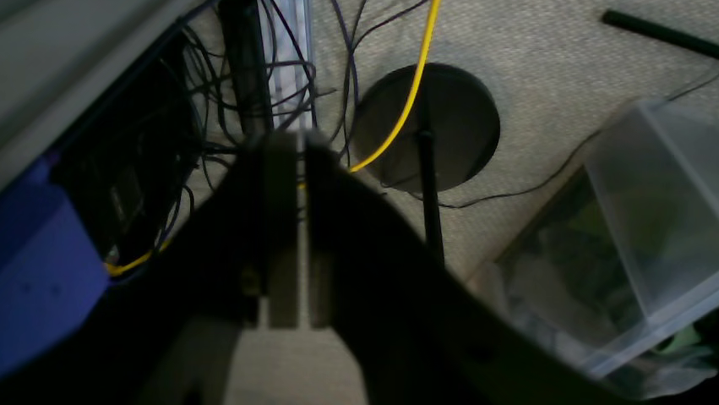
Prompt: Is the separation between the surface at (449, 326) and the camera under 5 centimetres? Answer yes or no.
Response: no

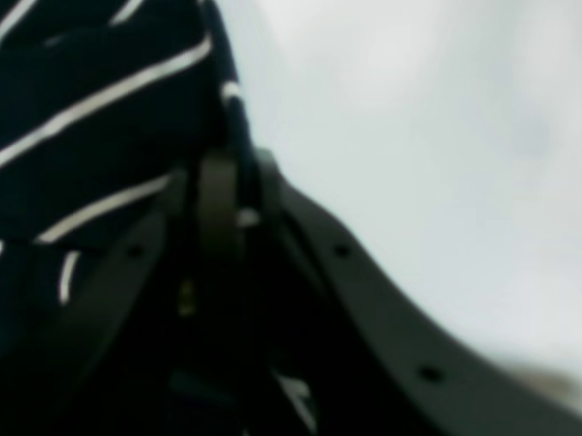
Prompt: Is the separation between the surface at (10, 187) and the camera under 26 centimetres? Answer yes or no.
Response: yes

